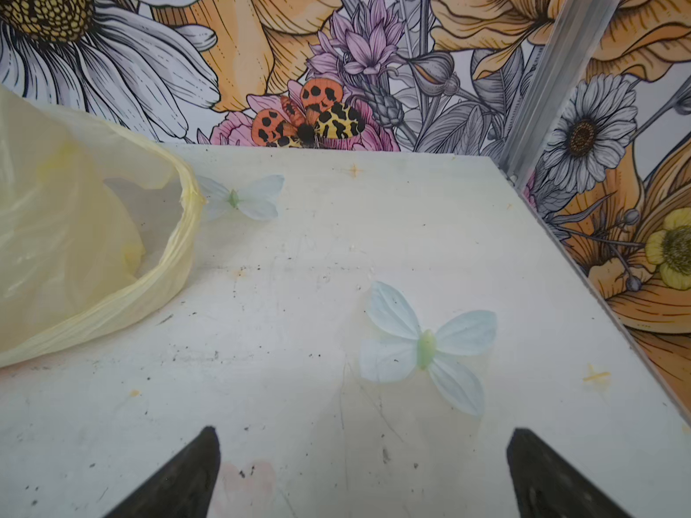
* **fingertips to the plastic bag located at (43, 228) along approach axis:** 9.4 cm
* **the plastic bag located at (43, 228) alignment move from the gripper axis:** left by 17.1 cm and up by 3.9 cm
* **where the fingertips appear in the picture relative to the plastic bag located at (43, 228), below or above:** below
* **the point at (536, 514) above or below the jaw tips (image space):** below
